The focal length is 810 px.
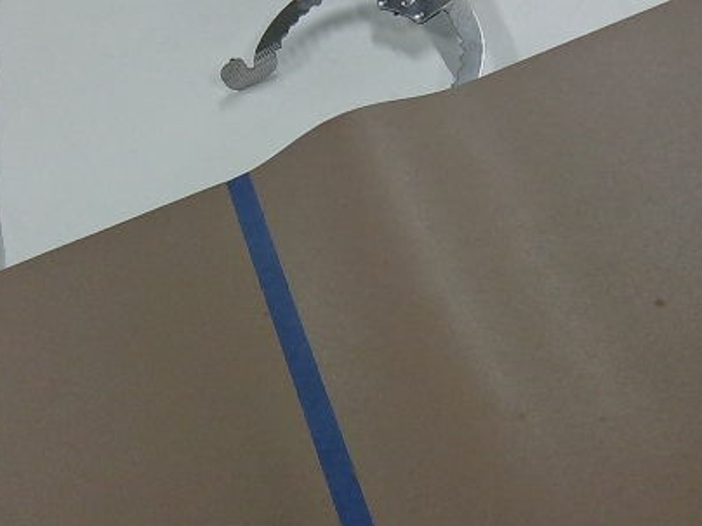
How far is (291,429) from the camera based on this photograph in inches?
10.86

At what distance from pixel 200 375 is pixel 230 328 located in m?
0.02

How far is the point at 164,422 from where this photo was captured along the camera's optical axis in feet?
0.94

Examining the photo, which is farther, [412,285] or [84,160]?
[84,160]

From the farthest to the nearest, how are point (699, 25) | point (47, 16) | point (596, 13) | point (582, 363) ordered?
point (47, 16) > point (596, 13) > point (699, 25) > point (582, 363)

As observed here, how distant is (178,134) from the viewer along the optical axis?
1.573ft

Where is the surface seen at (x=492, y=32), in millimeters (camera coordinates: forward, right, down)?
(474, 83, -136)

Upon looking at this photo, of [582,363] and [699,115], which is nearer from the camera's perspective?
[582,363]

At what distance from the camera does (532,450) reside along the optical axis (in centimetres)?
25.7

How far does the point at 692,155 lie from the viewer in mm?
295

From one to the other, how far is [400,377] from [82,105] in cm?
32.3

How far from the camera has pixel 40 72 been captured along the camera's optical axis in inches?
20.60

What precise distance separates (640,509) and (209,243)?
18.0 cm

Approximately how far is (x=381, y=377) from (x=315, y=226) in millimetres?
67

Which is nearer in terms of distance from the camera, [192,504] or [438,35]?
[192,504]

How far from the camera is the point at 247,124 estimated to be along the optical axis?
0.47m

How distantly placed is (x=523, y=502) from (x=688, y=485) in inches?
1.97

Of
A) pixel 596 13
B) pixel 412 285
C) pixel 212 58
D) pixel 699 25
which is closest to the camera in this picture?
pixel 412 285

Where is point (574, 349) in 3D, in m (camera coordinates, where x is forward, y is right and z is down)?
(0.270, 0.075, 0.029)

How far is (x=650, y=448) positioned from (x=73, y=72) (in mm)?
420

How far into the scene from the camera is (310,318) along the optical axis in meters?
0.29

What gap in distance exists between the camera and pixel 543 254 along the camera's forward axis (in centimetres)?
28.8

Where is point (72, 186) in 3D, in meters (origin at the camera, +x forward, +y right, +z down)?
(0.476, -0.163, -0.045)
